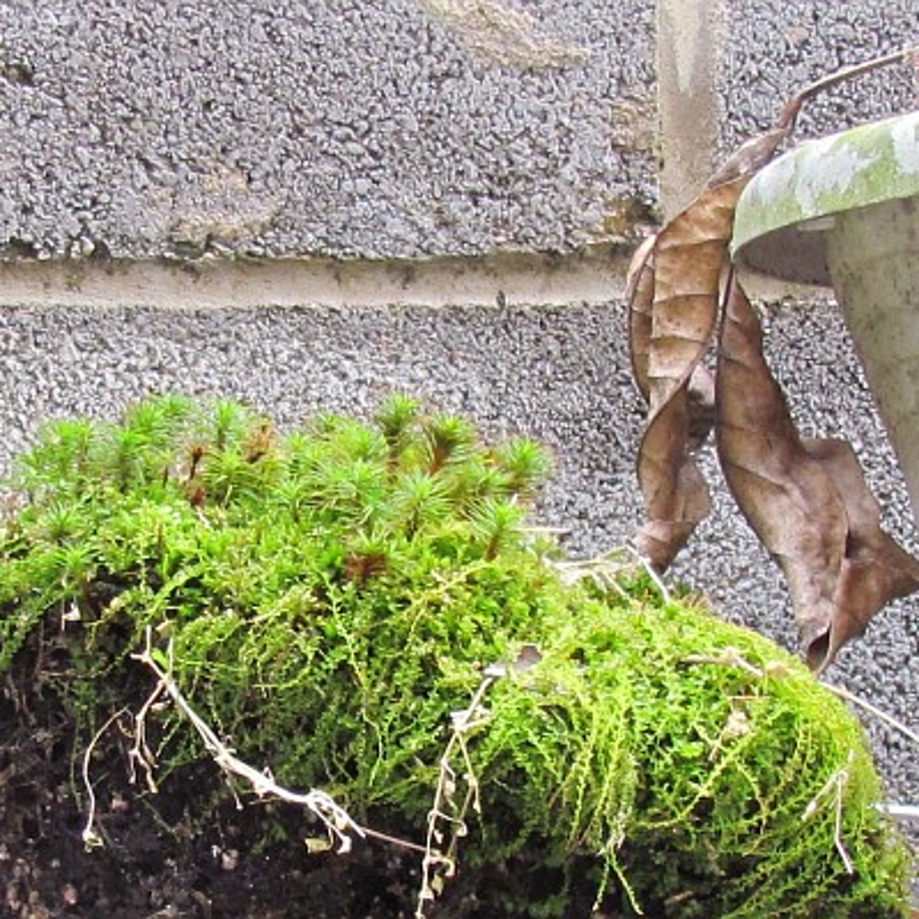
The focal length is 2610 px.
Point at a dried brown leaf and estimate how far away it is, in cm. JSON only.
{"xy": [678, 364], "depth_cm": 45.8}
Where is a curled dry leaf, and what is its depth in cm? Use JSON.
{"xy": [747, 419], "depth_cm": 45.9}
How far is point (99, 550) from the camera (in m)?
0.395
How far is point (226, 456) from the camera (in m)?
0.422
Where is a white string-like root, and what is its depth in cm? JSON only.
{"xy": [224, 761], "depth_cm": 37.9}
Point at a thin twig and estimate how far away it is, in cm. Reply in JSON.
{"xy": [839, 79], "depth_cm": 45.6}
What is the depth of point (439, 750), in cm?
37.8
